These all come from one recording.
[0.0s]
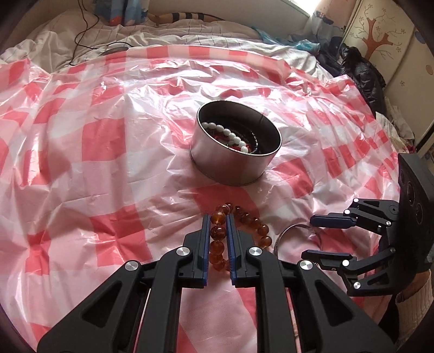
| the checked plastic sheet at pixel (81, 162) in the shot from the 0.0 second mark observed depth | 130 mm. |
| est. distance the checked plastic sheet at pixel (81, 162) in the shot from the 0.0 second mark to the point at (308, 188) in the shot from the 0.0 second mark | 278 mm. |
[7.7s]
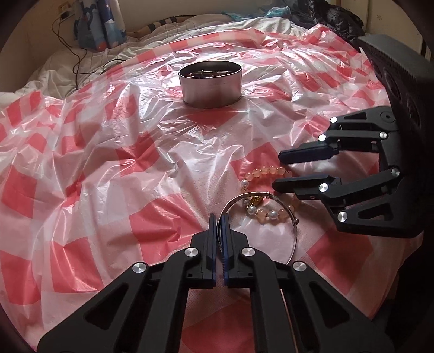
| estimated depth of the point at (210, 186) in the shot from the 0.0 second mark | 175 mm. |
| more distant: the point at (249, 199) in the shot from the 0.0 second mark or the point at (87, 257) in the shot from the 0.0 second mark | The point at (249, 199) in the shot from the 0.0 second mark. |
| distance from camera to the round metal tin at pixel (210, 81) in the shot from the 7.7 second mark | 198 mm. |
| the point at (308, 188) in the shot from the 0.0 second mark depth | 207 mm. |
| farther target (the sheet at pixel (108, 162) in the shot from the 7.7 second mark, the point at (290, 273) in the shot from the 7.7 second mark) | The sheet at pixel (108, 162) in the shot from the 7.7 second mark. |
